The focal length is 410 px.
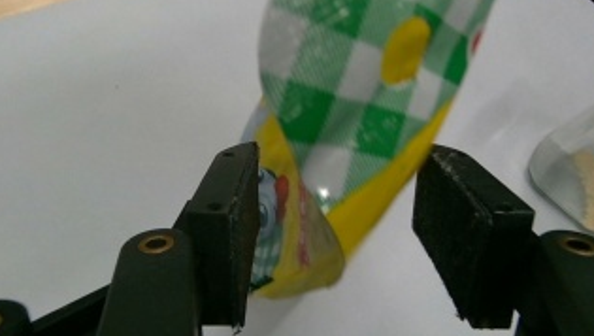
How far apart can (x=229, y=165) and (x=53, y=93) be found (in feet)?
0.612

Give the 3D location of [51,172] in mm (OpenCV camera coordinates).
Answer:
(-126, 2, 210)

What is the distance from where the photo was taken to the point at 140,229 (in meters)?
0.209

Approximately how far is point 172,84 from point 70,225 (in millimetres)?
105

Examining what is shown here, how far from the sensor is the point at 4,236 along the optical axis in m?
0.189

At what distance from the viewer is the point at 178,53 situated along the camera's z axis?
271 mm

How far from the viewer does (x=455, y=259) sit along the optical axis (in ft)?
0.284

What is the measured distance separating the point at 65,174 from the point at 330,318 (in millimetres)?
158

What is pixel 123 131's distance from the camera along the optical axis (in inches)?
9.16

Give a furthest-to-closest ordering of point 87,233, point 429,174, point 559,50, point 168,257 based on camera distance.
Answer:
point 559,50 > point 87,233 > point 429,174 > point 168,257

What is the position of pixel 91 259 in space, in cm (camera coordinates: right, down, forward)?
(-9.9, 4.4, 19.6)

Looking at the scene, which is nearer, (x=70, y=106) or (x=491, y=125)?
(x=70, y=106)

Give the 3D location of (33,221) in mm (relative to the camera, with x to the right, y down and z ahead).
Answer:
(-127, 26, 196)

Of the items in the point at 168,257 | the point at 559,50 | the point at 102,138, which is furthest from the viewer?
the point at 559,50

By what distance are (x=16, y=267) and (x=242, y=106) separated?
5.89 inches

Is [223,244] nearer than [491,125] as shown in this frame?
Yes

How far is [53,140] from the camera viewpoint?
218 mm

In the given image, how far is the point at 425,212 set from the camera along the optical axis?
0.335 ft

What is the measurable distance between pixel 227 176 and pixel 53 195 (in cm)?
15.7

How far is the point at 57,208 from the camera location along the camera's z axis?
7.97 inches

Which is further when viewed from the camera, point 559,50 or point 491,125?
point 559,50

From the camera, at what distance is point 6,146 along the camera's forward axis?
0.209 meters

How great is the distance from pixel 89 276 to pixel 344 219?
149 millimetres
